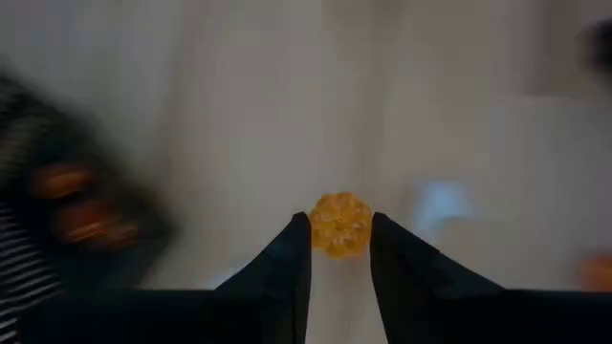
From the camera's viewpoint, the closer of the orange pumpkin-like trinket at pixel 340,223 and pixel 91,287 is the orange pumpkin-like trinket at pixel 340,223.
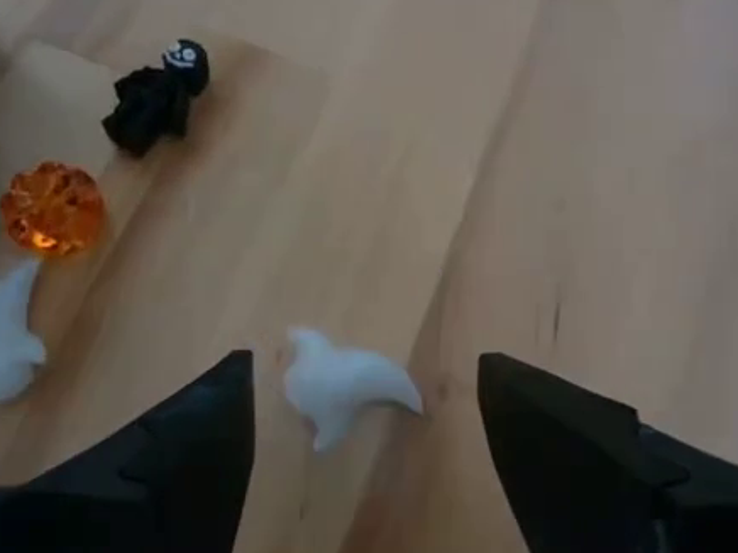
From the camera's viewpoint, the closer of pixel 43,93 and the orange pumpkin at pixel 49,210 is the orange pumpkin at pixel 49,210.
